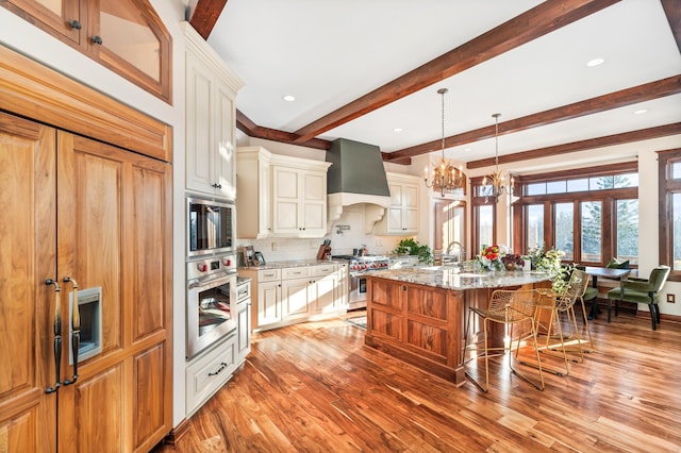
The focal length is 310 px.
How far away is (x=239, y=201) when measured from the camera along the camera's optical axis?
4344 mm

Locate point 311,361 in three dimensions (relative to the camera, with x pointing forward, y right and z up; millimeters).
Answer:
(3393, -317, -1457)

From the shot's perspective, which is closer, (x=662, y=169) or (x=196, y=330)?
(x=196, y=330)

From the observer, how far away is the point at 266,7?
89.4 inches

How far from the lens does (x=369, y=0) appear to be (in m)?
2.18

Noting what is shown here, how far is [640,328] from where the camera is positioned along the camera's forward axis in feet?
14.7

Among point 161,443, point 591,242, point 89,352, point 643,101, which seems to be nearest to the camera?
point 89,352

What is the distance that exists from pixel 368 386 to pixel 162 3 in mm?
3300

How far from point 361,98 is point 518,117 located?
243 cm

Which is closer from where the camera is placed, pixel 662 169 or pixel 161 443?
pixel 161 443

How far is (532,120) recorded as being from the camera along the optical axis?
439 centimetres

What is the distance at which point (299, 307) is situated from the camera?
464cm

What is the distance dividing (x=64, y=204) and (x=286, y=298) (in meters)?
3.32

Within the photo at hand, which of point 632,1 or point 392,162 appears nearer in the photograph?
point 632,1

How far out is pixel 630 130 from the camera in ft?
16.4

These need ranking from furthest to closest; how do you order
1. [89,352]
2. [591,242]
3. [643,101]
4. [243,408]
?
[591,242] → [643,101] → [243,408] → [89,352]

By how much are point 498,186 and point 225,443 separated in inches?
176

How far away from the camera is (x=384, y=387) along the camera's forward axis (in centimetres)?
282

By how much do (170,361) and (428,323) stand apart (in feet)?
7.55

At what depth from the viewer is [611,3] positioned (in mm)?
2033

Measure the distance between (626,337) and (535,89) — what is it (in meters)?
3.41

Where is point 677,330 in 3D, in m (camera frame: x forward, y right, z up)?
(4.38, 4.71, -1.45)

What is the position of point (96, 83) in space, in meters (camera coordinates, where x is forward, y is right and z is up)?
(1.52, -1.18, 0.69)
